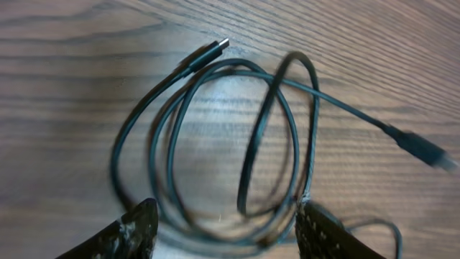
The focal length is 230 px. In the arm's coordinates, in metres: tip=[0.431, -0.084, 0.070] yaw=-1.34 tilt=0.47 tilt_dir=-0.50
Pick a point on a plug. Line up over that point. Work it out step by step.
Plug: at (208, 55)
Where the gripper would land: (195, 166)
Gap right in the picture ≈ 0.010 m
Gap up in the picture ≈ 0.076 m
Picture right, in the arm's axes = (cos(yaw), sin(yaw)) = (cos(-1.34), sin(-1.34)) = (0.229, -0.973)
Picture up, in the arm's axes = (-sin(yaw), cos(yaw)) = (0.973, 0.229)
Move = gap right × picture right + gap up × picture up = 0.010 × (0.229, -0.973) + 0.076 × (0.973, 0.229) = (0.076, 0.008) m
Target = tip + move = (0.431, -0.084) + (0.076, 0.008) = (0.507, -0.076) m
Length of the move = √(0.076² + 0.008²) = 0.076 m
Already lined up (within 0.02 m)? 0.076 ≥ 0.02, so no
